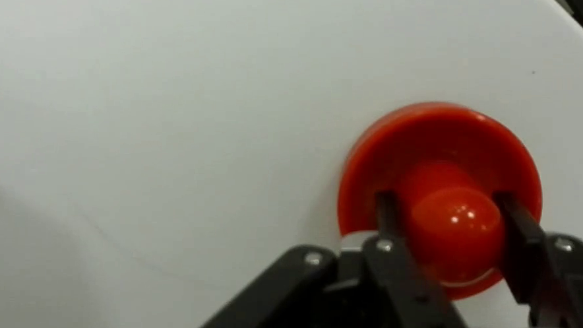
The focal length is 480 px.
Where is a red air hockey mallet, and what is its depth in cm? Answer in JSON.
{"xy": [438, 154], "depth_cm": 18.0}
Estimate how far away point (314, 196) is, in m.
0.196
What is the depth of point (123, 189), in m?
0.188
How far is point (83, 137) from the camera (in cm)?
18.1
